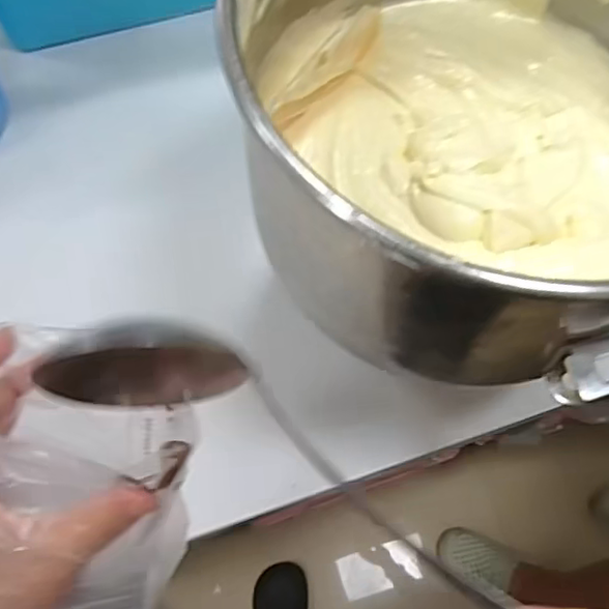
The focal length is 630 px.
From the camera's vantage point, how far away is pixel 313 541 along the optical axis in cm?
131.4

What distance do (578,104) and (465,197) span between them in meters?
0.15

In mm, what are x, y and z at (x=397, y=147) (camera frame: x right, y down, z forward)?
(72, -119, 512)

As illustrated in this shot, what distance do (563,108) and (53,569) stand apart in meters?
0.50

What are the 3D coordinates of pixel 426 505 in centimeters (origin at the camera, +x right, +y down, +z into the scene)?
(27.6, 46.4, 140.1)

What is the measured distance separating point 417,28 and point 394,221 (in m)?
0.19

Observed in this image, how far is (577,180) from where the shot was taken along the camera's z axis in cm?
51.4

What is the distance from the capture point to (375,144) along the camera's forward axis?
513mm

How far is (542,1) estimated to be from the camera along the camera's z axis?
0.57m

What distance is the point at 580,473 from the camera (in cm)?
137.0

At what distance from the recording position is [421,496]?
1.40 m

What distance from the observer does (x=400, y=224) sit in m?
0.48

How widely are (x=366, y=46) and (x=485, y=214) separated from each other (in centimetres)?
17.8

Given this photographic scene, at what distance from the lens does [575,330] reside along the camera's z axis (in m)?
0.37

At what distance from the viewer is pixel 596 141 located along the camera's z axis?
0.53 meters

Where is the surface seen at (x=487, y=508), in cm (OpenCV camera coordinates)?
(41.4, 46.8, 139.9)

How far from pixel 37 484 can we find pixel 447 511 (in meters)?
1.31
